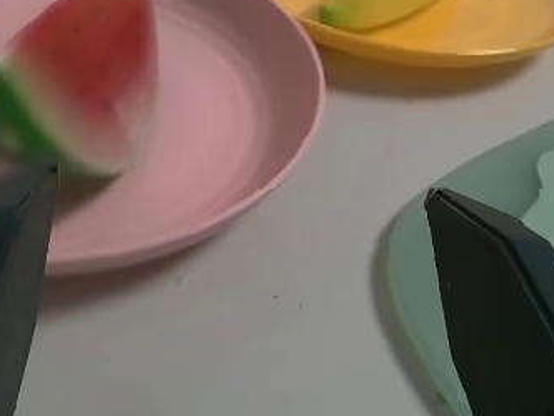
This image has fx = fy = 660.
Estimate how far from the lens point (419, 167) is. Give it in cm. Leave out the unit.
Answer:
25.3
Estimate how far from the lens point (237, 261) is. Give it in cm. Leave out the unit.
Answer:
21.2
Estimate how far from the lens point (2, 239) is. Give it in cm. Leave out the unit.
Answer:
9.1
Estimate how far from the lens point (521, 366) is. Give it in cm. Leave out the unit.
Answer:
9.8
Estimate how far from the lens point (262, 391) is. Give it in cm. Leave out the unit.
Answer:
18.3
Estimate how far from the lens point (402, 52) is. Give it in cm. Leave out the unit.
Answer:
28.2
